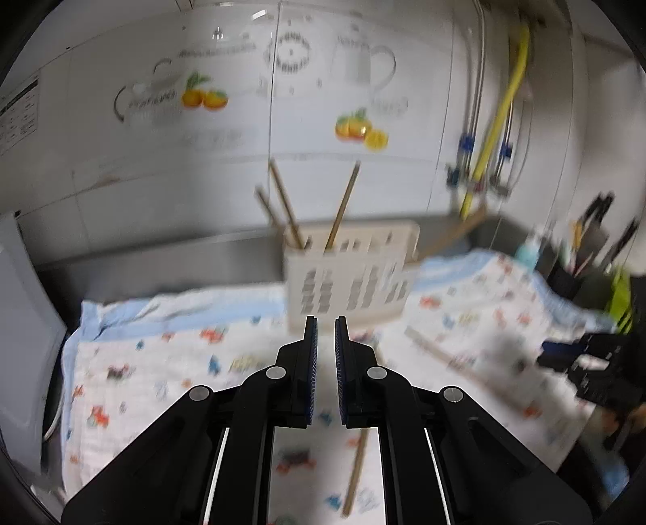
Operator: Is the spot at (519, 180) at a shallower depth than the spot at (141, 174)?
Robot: Nope.
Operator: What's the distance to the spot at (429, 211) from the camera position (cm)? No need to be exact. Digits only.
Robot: 50
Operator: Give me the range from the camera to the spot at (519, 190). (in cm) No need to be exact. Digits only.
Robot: 53
